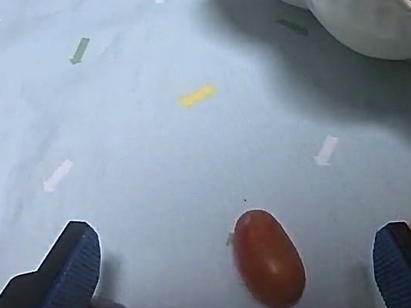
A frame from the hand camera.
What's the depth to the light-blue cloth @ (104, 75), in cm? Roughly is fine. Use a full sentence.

In this image, the depth of the light-blue cloth @ (104, 75) is roughly 20 cm.

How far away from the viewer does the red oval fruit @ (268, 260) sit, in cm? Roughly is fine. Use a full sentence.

The depth of the red oval fruit @ (268, 260) is 13 cm.

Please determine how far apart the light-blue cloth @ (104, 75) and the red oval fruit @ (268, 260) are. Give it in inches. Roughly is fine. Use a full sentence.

The actual distance between the light-blue cloth @ (104, 75) and the red oval fruit @ (268, 260) is close to 4 in.

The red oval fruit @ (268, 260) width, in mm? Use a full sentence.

Measured across, the red oval fruit @ (268, 260) comes to 18 mm.

